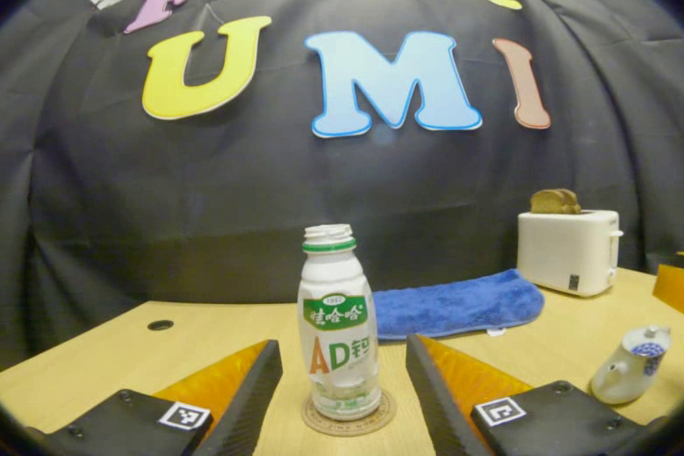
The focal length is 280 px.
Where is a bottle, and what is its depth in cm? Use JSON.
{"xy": [338, 328], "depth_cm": 18.3}
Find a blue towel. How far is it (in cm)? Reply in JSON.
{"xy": [490, 301], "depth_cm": 38.9}
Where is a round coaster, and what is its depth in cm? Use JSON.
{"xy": [342, 429], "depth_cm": 19.0}
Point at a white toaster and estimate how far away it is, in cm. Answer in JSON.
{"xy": [568, 242], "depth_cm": 40.1}
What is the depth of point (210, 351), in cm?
36.4
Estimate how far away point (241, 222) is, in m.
0.545
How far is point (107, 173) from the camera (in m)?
0.528
